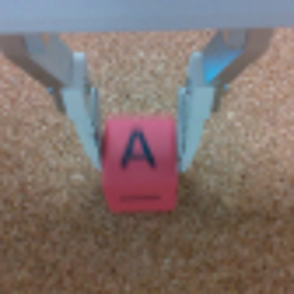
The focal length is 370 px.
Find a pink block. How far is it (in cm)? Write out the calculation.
Position in the image: (141, 155)
Edge pixels: (140, 117), (140, 208)
Size in the image = 208 − 117 = 91 px
Real size ≈ 4.5 cm
Depth = focal length × real size / size in the image = 370 × 4.5 / 91 = 18.3 cm
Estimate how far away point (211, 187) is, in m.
0.203
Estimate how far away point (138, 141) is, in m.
0.179
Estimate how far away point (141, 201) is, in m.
0.182
